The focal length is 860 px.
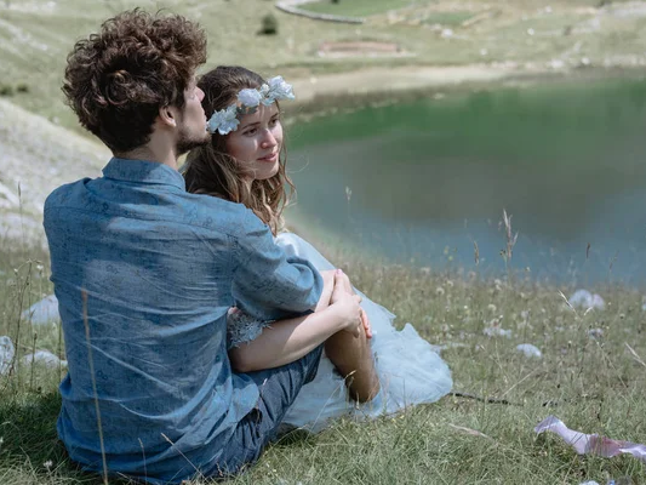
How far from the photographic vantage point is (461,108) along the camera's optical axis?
22.5m

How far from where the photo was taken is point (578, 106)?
72.2ft

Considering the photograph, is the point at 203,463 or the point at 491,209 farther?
the point at 491,209

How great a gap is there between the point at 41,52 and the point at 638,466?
21307 mm

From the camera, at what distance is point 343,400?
3569mm

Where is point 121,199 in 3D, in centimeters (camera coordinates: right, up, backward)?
(-64, 14, -276)

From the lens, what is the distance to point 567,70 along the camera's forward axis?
27.0 meters

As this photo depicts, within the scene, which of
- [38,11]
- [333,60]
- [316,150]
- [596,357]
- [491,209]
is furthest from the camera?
[333,60]

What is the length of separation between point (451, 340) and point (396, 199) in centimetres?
907

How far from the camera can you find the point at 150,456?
9.49ft

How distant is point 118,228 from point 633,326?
444 centimetres

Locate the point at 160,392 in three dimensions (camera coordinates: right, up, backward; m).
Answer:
(-0.53, -0.49, -2.80)

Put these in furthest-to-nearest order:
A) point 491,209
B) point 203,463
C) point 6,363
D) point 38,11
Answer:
point 38,11, point 491,209, point 6,363, point 203,463

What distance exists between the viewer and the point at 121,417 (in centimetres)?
280

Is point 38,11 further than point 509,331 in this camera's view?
Yes

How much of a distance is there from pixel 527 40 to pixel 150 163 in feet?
93.9

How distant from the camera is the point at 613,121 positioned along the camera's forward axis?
19.7 metres

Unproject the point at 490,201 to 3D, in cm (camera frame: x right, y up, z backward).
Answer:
(272, 66, -1398)

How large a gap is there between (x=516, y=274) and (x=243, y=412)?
622cm

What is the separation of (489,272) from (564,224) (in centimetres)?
329

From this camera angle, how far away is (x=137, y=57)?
8.90ft

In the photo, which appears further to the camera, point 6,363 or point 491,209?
point 491,209

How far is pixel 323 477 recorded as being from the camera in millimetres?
2989
